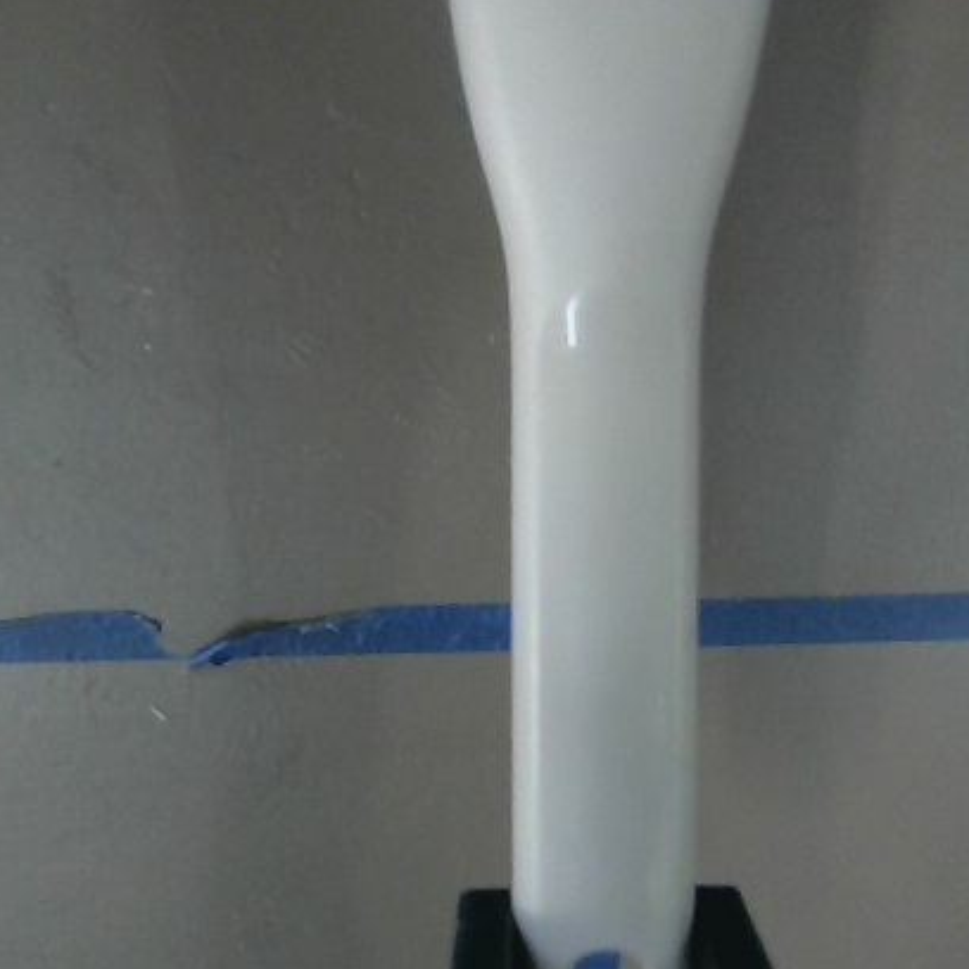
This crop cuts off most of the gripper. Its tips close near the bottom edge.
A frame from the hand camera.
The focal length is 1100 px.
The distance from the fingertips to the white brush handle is 12 cm.
